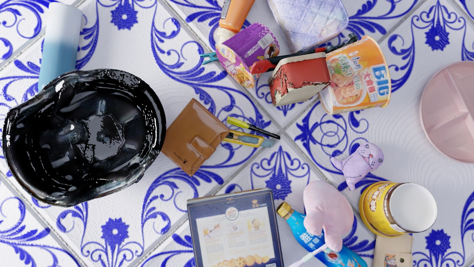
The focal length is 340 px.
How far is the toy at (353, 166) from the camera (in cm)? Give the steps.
Endpoints: (343, 175), (381, 150)
Real size: about 9.9 cm
Size in pixels = sqrt((381 - 343)^2 + (175 - 150)^2) = 45 px
Depth = focal length * real size / size in pixels = 340 * 9.9 / 45 = 74.8 cm
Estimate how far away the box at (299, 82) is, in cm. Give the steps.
Endpoints: (268, 84), (329, 73)
Real size: about 12.1 cm
Size in pixels = sqrt((329 - 268)^2 + (84 - 73)^2) = 62 px
Depth = focal length * real size / size in pixels = 340 * 12.1 / 62 = 66.4 cm
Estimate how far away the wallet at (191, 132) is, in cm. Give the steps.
Endpoints: (212, 114), (172, 161)
Real size: about 13.0 cm
Size in pixels = sqrt((212 - 172)^2 + (161 - 114)^2) = 62 px
Depth = focal length * real size / size in pixels = 340 * 13.0 / 62 = 71.3 cm
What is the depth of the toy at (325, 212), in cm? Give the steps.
Endpoints: (330, 184), (330, 249)
Real size: about 13.0 cm
Size in pixels = 249 - 184 = 65 px
Depth = focal length * real size / size in pixels = 340 * 13.0 / 65 = 68.0 cm
